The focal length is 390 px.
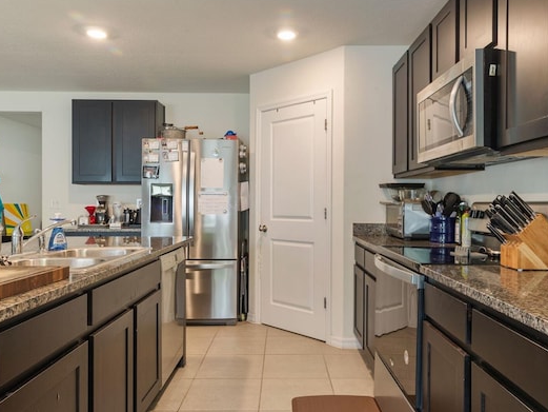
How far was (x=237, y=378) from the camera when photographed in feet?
8.47

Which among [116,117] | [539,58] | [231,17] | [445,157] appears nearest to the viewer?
[539,58]

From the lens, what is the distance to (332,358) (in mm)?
2925

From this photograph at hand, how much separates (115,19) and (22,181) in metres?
4.67

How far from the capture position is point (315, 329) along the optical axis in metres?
3.33

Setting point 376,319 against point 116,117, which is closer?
point 376,319

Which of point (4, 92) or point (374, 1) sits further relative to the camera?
point (4, 92)

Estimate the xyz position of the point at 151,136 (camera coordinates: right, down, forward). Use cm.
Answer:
(-135, -77, 426)

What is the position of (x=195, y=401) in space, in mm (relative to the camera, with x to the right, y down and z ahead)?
(-462, 1145, 2283)

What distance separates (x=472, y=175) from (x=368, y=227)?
0.93m

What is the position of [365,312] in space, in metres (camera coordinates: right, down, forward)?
(0.63, 0.73, 2.69)

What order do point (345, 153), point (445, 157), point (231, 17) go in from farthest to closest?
1. point (345, 153)
2. point (231, 17)
3. point (445, 157)

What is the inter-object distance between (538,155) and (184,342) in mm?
2411

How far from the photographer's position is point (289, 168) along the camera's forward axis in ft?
11.5

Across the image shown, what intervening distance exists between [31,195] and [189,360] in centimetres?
508

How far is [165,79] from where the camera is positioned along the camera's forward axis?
4.07 m

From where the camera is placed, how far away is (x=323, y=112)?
3282mm

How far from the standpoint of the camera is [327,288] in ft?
10.7

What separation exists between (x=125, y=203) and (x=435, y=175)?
344 cm

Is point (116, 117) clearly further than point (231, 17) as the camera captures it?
Yes

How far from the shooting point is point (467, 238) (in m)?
2.33

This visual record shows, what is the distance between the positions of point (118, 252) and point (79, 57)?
2211 millimetres

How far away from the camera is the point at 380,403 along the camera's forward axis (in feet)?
7.03
